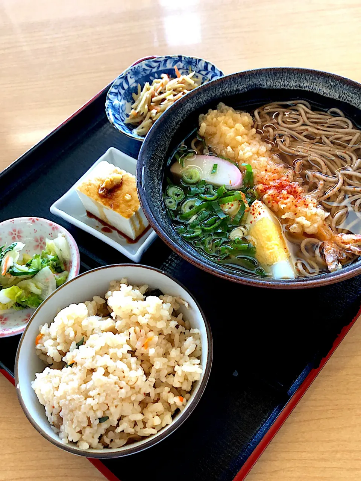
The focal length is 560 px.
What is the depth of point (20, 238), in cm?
40.7
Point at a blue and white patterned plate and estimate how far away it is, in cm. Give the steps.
Location: (149, 74)
Edge pixels: (105, 109), (202, 59)
Size in pixels = sqrt((202 - 105)^2 + (109 - 59)^2) = 109 px
True size ≈ 9.3 cm
Distance = focal length * true size / size in pixels = 560 * 9.3 / 109 = 47.8 cm
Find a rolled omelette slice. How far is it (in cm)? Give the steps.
Location: (269, 241)
Edge pixels: (254, 202), (284, 278)
Size in pixels = sqrt((284 - 254)^2 + (278 - 202)^2) = 82 px
True size ≈ 5.3 cm
Distance = focal length * true size / size in pixels = 560 * 5.3 / 82 = 36.2 cm
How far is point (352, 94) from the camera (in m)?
0.380
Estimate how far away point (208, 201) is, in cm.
38.5
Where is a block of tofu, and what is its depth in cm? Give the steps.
Location: (113, 198)
Edge pixels: (91, 171), (140, 233)
Size in pixels = sqrt((140 - 91)^2 + (233 - 171)^2) = 79 px
True size ≈ 5.8 cm
Distance = focal length * true size / size in pixels = 560 * 5.8 / 79 = 41.1 cm
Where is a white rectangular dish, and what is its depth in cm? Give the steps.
Location: (93, 225)
Edge pixels: (84, 175), (135, 261)
Size in pixels = sqrt((135 - 84)^2 + (261 - 175)^2) = 100 px
True size ≈ 7.6 cm
Distance = focal length * true size / size in pixels = 560 * 7.6 / 100 = 42.6 cm
